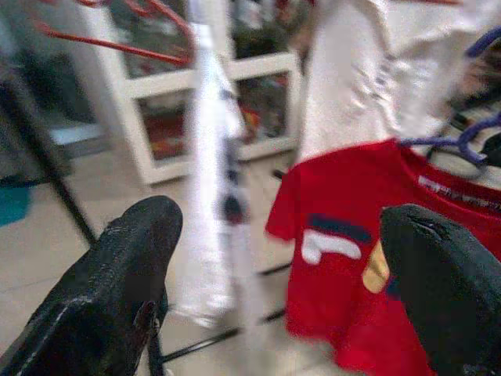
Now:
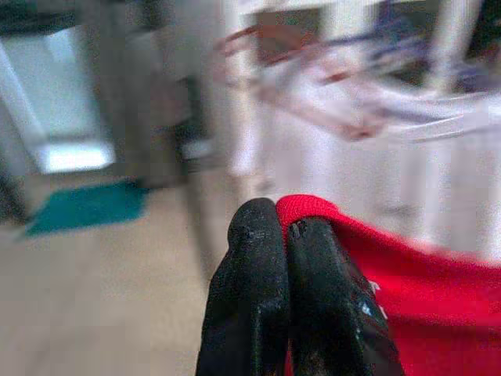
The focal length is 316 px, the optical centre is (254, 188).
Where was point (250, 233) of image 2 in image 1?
on the gripper
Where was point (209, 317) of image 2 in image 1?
on the gripper
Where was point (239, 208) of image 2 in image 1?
on the gripper
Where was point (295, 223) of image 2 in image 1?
on the gripper
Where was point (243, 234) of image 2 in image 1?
on the gripper
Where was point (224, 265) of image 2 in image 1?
on the gripper
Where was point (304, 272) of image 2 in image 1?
on the gripper
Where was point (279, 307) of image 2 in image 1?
on the gripper
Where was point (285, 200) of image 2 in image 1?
on the gripper
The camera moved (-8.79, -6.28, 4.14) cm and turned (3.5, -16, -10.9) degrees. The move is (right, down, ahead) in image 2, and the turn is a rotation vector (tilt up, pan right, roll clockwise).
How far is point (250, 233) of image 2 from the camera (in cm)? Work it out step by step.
Same point in image 1: it moves with the camera, so can't triangulate
Estimated depth ≈ 7.2 cm
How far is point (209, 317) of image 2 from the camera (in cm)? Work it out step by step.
Same point in image 1: it moves with the camera, so can't triangulate
Estimated depth ≈ 6.4 cm
